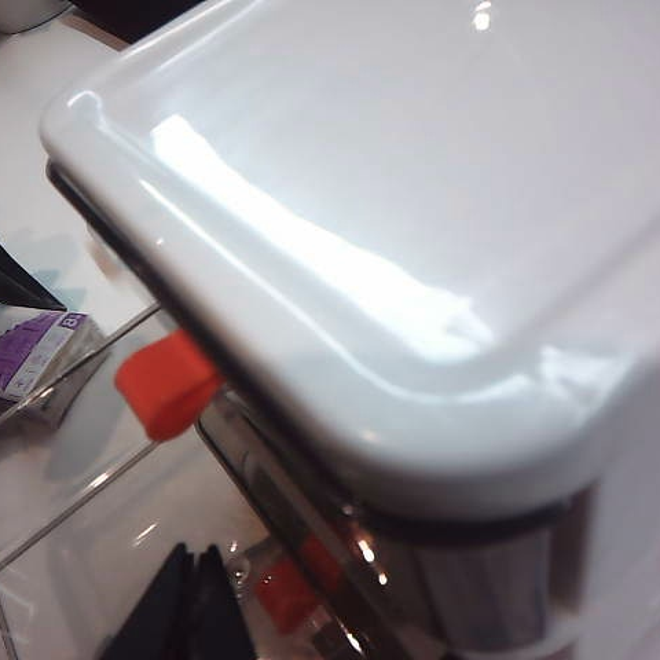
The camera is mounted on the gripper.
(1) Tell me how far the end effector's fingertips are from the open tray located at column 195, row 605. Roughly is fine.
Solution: 7 mm
